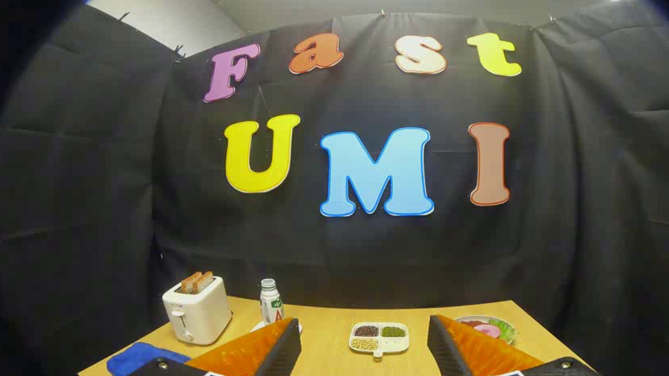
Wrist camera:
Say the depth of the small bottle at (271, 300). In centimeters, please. ~61.6 centimeters
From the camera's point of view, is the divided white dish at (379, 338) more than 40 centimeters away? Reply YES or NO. YES
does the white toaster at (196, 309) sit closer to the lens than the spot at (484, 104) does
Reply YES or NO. YES
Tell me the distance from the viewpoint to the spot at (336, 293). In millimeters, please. ~831 millimeters
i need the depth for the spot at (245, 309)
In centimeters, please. ~81.7 centimeters
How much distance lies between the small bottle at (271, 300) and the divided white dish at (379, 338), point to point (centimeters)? ~31.0 centimeters
